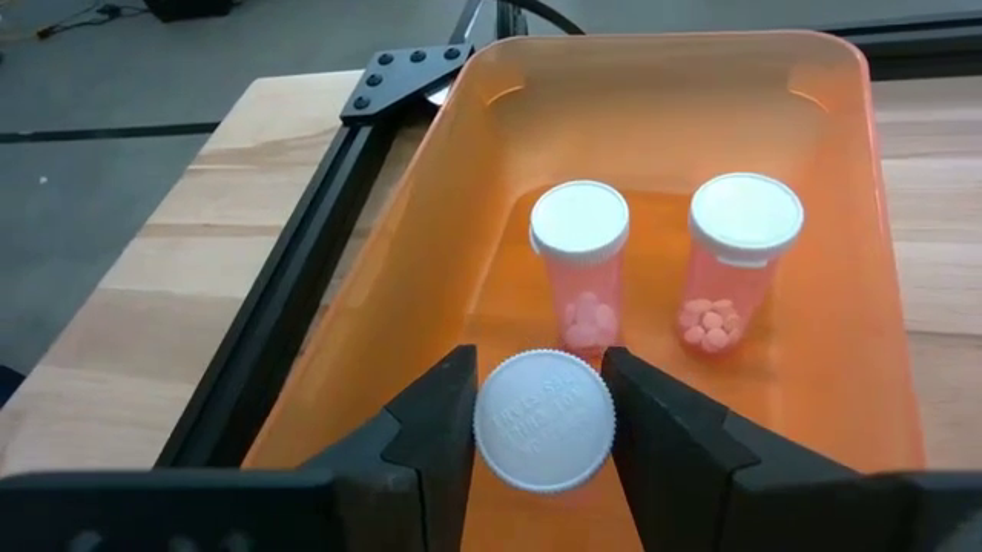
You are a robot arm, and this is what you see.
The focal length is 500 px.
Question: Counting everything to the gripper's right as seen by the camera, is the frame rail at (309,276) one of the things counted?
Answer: no

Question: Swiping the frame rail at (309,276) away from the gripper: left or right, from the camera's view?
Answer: left

